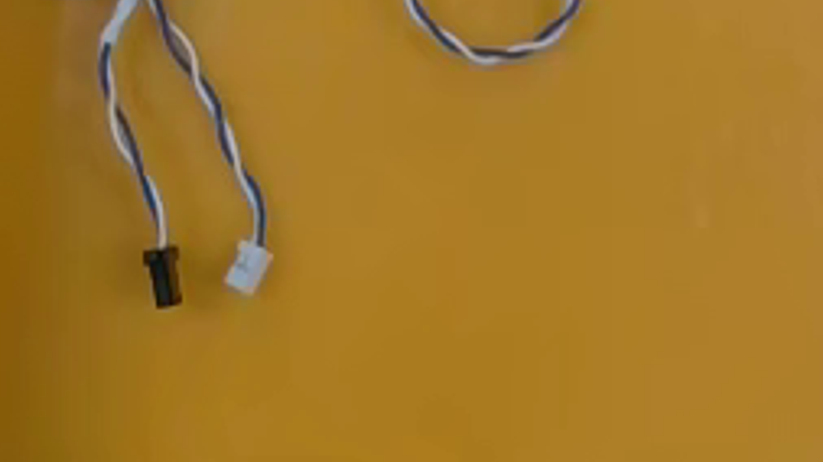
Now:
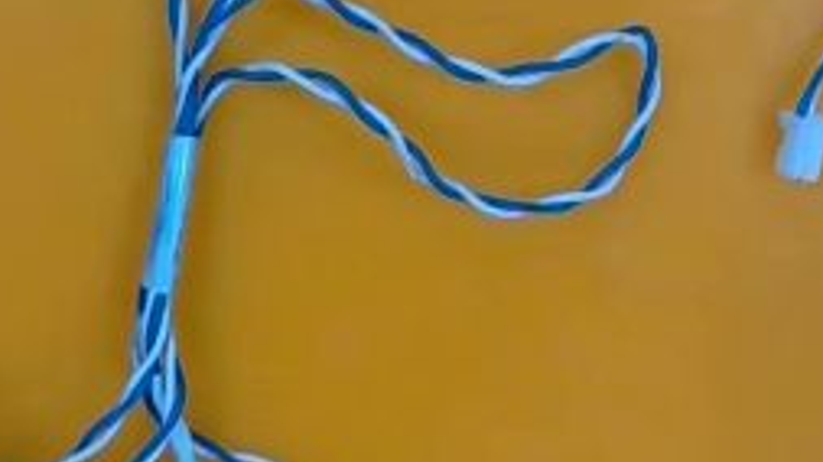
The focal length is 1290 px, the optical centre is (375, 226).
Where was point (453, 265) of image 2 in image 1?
[770, 455]
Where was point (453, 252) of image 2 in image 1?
[769, 446]
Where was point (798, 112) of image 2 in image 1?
out of view
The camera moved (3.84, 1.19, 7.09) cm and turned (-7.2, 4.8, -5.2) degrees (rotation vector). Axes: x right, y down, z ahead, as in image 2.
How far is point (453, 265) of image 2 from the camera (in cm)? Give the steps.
In image 1: (770, 455)
Lens distortion: small
Without the rotation = (770, 455) rotated by (7.2, -4.8, 5.2) degrees = (635, 316)
Shift in x = 635 - 453 = 182 px
Pixels from centre = 635 - 375 = 260 px
Depth = (focal length × move right - pixels from centre × move ahead) / shift = (1290 × 3.84 - 260 × 7.09) / 182 = (4953.6 - 1843.4) / 182 = 3110.2 / 182 = 17.1 cm
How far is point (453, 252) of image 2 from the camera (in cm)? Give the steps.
In image 1: (769, 446)
Lens distortion: small
Without the rotation = (769, 446) rotated by (7.2, -4.8, 5.2) degrees = (635, 308)
Shift in x = 635 - 453 = 182 px
Pixels from centre = 635 - 375 = 260 px
Depth = (focal length × move right - pixels from centre × move ahead) / shift = (1290 × 3.84 - 260 × 7.09) / 182 = (4953.6 - 1843.4) / 182 = 3110.2 / 182 = 17.1 cm
